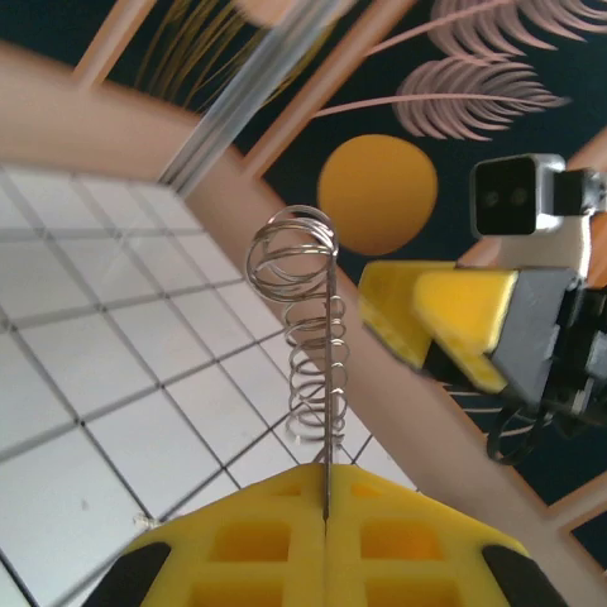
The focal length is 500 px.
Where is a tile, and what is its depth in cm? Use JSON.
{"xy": [56, 508], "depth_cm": 33.7}
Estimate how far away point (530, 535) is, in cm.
72.7
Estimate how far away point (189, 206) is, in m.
0.859
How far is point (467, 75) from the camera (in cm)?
68.6
